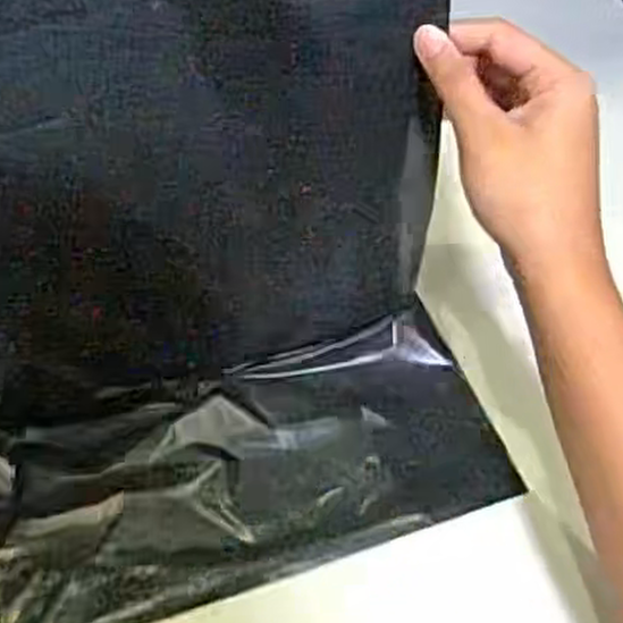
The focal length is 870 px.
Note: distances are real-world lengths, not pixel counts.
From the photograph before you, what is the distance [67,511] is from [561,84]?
330 mm

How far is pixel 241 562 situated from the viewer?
0.46m

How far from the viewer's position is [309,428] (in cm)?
50.8

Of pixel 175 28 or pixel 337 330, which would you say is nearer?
pixel 175 28

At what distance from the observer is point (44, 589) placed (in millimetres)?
445

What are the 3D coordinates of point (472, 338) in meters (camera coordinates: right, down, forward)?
(0.100, 0.016, 0.545)

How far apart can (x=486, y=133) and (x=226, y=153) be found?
0.14m

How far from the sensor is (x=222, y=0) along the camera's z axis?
16.28 inches

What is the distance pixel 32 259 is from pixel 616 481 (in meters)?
0.30

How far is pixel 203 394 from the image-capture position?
511 millimetres

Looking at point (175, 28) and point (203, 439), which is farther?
point (203, 439)

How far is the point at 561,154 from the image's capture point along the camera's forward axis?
1.301 ft

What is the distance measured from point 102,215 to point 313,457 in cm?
17.8

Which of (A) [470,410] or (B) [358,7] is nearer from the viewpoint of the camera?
(B) [358,7]

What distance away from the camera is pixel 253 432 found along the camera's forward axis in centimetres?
50.2

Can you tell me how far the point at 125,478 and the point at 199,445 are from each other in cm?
4.3

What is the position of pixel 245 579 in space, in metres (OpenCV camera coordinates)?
(-0.033, 0.132, 0.455)

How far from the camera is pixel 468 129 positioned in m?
0.40

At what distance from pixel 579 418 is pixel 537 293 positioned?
0.188 feet

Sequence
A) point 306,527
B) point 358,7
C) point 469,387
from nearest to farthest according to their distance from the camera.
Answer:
point 358,7, point 306,527, point 469,387

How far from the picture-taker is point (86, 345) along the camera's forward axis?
0.49 meters

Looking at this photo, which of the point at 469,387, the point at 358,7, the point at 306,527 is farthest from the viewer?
the point at 469,387

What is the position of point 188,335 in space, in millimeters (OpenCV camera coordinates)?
(-70, 13, 504)
